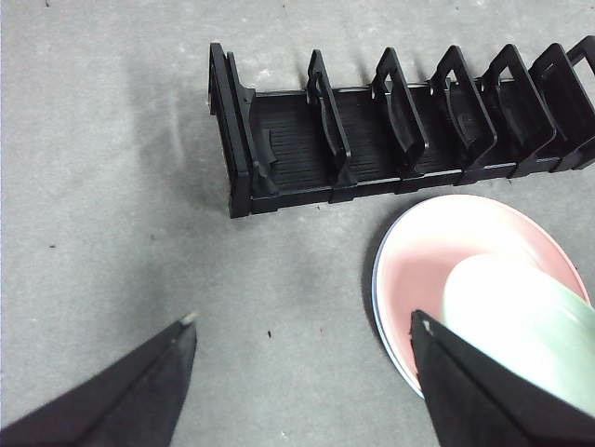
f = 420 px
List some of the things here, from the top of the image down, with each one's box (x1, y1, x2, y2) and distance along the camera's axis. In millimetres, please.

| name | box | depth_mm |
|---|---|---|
| black dish rack | [209, 35, 595, 217] | 407 |
| pink plate | [372, 195, 589, 397] | 390 |
| light green cup | [442, 254, 595, 416] | 390 |

